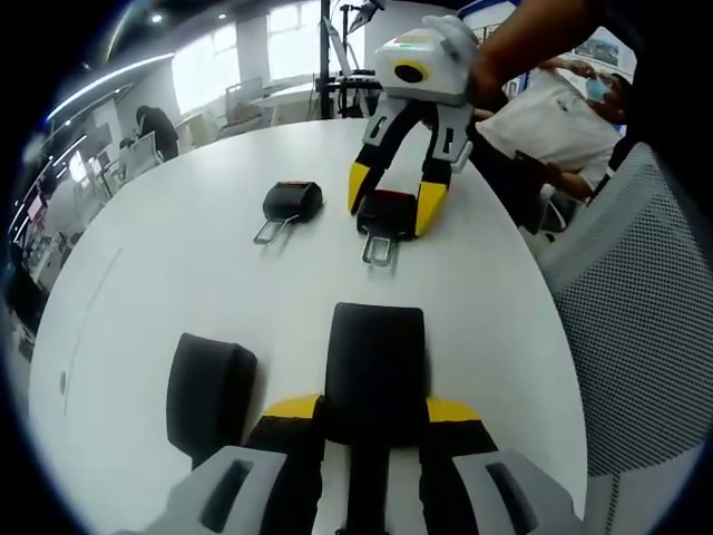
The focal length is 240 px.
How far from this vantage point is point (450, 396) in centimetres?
12.3

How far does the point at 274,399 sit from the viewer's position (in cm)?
12.1

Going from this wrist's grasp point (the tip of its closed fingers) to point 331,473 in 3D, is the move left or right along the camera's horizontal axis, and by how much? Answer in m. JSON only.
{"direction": "left", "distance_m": 0.022}

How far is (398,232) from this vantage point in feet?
0.637

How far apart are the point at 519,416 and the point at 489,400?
26 mm

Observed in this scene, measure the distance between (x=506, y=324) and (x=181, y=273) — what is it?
11.34 inches

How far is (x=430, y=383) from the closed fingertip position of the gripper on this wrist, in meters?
0.036

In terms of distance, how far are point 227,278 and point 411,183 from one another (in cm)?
23.0

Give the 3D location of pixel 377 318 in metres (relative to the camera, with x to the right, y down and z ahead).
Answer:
(0.005, 0.015, 0.119)

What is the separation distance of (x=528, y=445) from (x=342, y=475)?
0.113 metres

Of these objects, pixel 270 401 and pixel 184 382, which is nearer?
pixel 184 382

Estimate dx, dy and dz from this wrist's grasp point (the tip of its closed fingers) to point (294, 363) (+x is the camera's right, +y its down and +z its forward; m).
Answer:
(-0.047, -0.013, 0.020)

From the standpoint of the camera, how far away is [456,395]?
12.3 cm

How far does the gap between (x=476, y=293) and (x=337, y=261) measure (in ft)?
0.366

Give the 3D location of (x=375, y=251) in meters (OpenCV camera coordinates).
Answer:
(0.008, -0.030, 0.192)

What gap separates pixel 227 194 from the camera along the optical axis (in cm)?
26.6

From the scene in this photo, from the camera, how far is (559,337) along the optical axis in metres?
0.141

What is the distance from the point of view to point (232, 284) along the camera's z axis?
0.172 meters

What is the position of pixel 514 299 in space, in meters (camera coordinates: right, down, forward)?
(0.118, 0.009, 0.164)

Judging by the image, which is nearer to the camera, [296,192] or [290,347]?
[290,347]

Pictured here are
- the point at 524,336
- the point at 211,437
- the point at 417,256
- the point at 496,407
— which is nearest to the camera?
the point at 211,437

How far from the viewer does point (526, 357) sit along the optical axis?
5.27 inches

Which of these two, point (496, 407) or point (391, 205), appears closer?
point (496, 407)

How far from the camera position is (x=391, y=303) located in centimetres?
16.2

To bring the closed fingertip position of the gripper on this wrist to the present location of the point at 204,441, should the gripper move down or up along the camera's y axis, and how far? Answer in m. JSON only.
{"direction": "down", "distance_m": 0.021}

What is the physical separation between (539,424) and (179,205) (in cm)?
48.2

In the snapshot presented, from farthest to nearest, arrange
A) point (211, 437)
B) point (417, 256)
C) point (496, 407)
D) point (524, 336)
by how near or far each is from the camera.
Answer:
point (417, 256) → point (524, 336) → point (496, 407) → point (211, 437)
